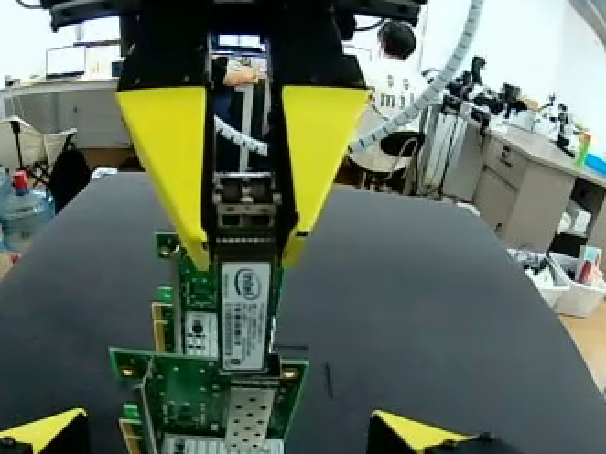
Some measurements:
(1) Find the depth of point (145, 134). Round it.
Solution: 11 centimetres.
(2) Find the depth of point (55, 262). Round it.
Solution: 37 centimetres.
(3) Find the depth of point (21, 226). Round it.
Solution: 122 centimetres.
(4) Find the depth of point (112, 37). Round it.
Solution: 259 centimetres.
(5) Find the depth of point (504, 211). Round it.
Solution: 183 centimetres.
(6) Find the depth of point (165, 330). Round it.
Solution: 20 centimetres.
